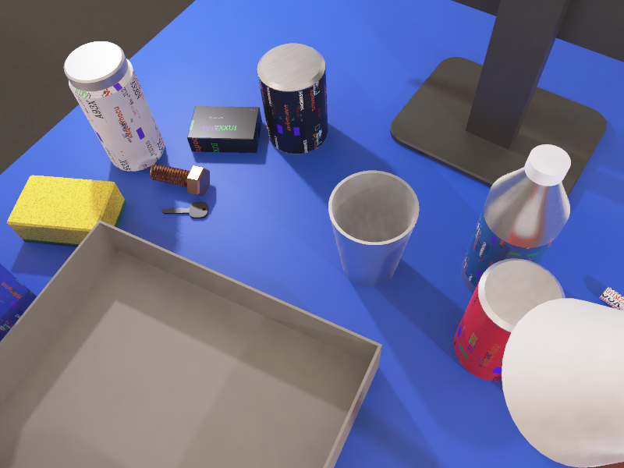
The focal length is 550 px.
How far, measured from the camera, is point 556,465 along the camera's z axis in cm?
47.0

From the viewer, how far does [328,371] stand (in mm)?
519

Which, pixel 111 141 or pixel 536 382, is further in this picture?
pixel 111 141

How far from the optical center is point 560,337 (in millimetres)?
273

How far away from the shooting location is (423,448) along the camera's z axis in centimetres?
48.3

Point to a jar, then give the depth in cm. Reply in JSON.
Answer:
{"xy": [115, 104], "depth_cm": 57.0}

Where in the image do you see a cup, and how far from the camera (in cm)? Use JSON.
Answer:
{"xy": [372, 219], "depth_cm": 56.4}

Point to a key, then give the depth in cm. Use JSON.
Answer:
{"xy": [193, 210], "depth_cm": 62.6}

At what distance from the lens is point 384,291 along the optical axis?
56.5 cm

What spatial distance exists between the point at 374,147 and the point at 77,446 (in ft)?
1.46

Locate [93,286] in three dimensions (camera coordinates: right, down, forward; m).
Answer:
(-0.230, 0.056, 0.580)

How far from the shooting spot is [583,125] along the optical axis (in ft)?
2.15

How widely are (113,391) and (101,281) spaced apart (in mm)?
121

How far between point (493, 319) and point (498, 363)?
0.233 feet

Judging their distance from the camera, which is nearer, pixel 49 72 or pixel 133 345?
pixel 133 345

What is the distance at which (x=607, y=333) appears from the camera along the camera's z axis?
0.833 ft

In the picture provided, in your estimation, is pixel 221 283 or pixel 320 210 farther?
pixel 320 210

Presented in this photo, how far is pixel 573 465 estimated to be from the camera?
11.33 inches

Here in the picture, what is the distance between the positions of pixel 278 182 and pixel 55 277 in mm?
258

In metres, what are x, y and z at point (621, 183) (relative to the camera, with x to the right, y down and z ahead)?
(0.349, -0.057, 0.619)

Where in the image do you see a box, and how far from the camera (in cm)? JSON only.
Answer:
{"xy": [225, 129], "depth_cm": 65.8}
